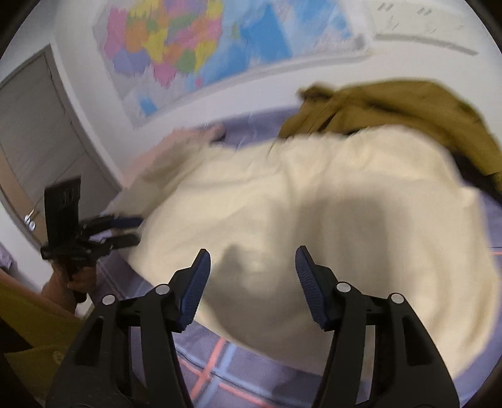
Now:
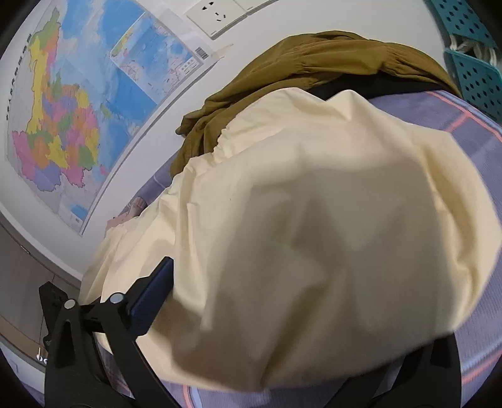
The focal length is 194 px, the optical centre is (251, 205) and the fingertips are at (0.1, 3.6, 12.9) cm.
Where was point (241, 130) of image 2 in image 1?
[386, 147]
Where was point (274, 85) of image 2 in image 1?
[421, 123]
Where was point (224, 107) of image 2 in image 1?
[363, 106]
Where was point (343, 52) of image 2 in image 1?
[480, 143]
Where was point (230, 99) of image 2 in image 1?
[374, 104]
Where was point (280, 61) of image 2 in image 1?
[446, 115]
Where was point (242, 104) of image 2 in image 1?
[387, 118]
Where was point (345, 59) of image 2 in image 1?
[478, 149]
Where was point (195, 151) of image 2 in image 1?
[318, 125]
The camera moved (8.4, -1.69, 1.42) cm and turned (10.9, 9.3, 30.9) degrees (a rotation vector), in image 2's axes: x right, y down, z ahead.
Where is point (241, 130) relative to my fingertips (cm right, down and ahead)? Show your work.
In image 1: (386, 147)
Lens distortion: too large to triangulate
Depth ≈ 18.1 cm
Right of the camera ≈ -1.0 cm
Down from the camera ≈ -7.4 cm
From the fingertips = (right, down, depth) - fingertips = (-1.0, -7.4, 18.1) - (0.1, 3.6, 12.9) = (-1.1, -11.0, 5.2) cm
If I closed now, would that point be between the fingertips? no
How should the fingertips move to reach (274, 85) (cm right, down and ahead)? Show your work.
In image 1: (421, 123)
Lens distortion: too large to triangulate
Depth ≈ 18.9 cm
Right of the camera ≈ 2.6 cm
Down from the camera ≈ -13.6 cm
From the fingertips = (right, down, depth) - fingertips = (2.6, -13.6, 18.9) - (0.1, 3.6, 12.9) = (2.5, -17.2, 6.0) cm
If I closed now, would that point be between the fingertips? no
